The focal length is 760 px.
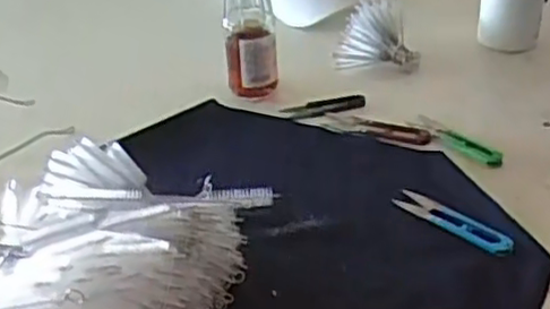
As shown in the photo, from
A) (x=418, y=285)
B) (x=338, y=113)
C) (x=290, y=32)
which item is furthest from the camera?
(x=290, y=32)

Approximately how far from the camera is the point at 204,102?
2.979 feet

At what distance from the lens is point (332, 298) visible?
2.081ft

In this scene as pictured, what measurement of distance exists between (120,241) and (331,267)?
249 millimetres

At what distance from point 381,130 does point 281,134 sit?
111 millimetres

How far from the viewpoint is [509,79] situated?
0.901m

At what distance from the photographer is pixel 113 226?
54.1 cm

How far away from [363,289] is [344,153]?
196 millimetres

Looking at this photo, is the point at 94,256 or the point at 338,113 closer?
the point at 94,256

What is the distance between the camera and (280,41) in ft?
3.063

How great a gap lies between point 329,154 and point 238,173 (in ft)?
0.331

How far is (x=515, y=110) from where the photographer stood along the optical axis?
0.836 m

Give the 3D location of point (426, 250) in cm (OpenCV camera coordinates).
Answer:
(13.3, 8.4, 66.9)

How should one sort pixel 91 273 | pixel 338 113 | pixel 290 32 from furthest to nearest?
pixel 290 32
pixel 338 113
pixel 91 273

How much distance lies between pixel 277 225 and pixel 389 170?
0.141m

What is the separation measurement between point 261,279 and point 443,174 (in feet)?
0.750

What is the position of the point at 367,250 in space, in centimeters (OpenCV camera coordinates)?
(8.2, 8.6, 67.6)

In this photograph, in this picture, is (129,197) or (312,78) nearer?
(129,197)

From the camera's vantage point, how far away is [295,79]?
907mm

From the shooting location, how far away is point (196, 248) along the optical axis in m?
0.570

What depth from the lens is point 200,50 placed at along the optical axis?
121.6 centimetres

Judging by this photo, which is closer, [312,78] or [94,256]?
[94,256]

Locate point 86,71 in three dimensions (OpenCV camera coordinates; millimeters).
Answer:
(-224, -98, 892)
